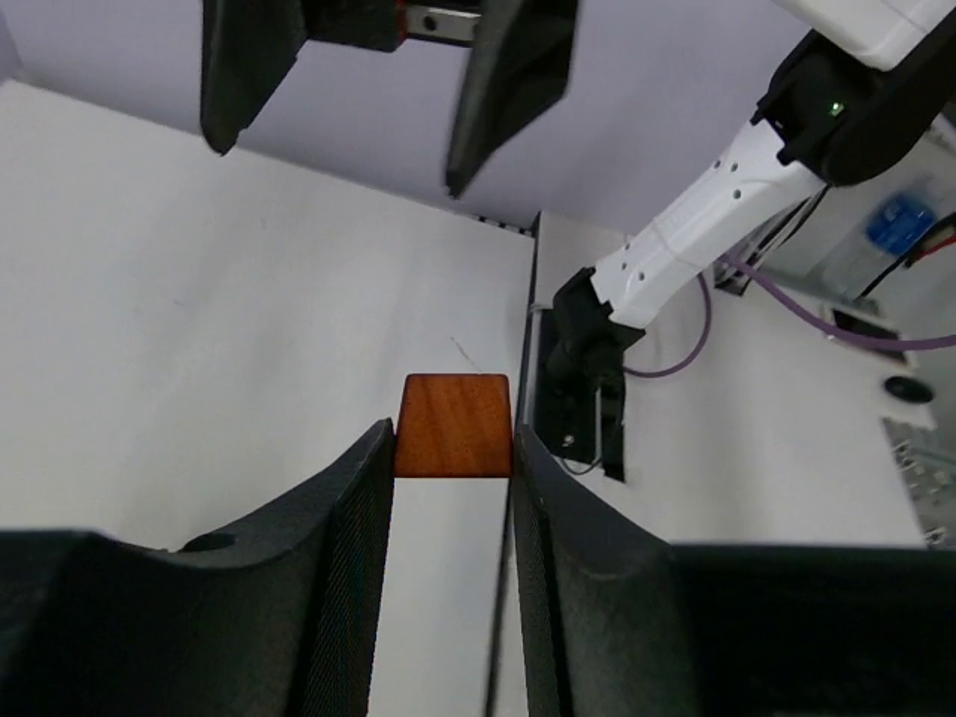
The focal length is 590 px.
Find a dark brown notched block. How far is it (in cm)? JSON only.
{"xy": [453, 417], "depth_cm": 15.2}
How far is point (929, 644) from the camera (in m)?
0.030
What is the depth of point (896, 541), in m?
0.680
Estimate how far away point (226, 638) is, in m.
0.054
